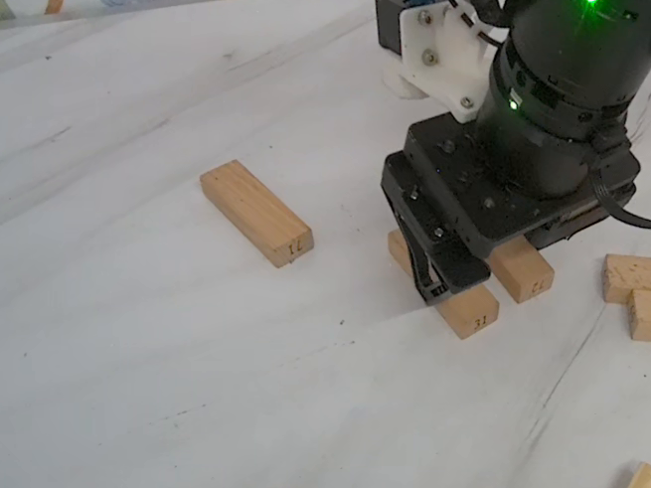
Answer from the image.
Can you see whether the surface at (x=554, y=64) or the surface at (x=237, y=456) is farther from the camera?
The surface at (x=237, y=456).
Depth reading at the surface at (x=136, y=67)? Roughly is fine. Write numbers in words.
Five hundred forty-five millimetres.
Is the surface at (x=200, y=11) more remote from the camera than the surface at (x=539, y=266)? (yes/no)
Yes.
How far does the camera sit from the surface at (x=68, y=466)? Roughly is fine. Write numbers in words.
Three hundred thirty-nine millimetres.
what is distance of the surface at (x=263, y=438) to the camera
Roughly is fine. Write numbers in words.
Three hundred thirty-five millimetres.
